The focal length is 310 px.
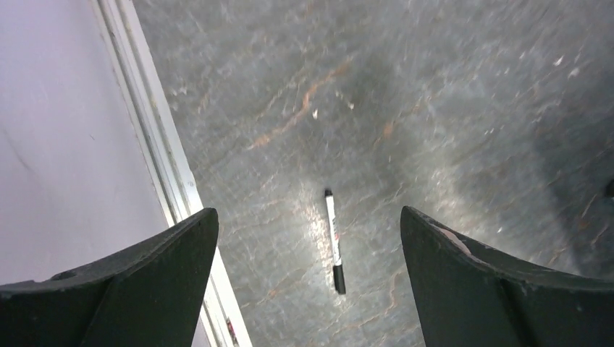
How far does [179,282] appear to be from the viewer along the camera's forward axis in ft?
0.346

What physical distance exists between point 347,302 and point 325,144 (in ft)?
0.717

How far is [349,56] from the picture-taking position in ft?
1.318

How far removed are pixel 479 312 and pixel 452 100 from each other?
14.76 inches

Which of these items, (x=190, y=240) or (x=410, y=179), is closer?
(x=190, y=240)

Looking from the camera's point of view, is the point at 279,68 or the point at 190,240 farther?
the point at 279,68

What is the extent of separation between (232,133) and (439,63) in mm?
283

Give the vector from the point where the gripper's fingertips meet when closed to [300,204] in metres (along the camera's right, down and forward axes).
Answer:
(-0.014, 0.021, 0.271)

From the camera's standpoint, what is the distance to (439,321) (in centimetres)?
10.3

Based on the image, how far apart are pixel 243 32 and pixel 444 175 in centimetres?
32.2

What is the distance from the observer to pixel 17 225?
249 mm

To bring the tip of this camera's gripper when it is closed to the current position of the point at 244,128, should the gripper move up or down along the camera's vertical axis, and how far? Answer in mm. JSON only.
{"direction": "up", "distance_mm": 80}

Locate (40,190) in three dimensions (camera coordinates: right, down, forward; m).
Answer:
(-0.241, 0.014, 0.276)

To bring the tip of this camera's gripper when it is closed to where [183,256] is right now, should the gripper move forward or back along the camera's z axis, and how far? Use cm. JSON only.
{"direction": "back", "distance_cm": 4.0}

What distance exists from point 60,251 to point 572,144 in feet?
1.921

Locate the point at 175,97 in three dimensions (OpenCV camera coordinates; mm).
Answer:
(-182, -102, 415)

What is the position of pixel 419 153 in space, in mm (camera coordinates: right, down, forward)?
(141, -27, 408)

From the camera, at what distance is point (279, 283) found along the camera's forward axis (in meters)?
0.430

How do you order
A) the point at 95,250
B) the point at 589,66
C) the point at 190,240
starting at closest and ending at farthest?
the point at 190,240 → the point at 95,250 → the point at 589,66

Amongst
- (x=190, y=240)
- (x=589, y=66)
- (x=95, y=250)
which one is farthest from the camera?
(x=589, y=66)

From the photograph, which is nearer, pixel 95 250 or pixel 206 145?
pixel 95 250

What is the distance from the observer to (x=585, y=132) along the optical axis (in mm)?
398

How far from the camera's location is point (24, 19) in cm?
31.0

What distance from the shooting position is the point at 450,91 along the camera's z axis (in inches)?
15.77

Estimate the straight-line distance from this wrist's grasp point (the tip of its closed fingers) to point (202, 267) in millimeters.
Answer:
52

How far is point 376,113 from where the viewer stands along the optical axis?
16.00 inches

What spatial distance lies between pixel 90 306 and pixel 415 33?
0.431m
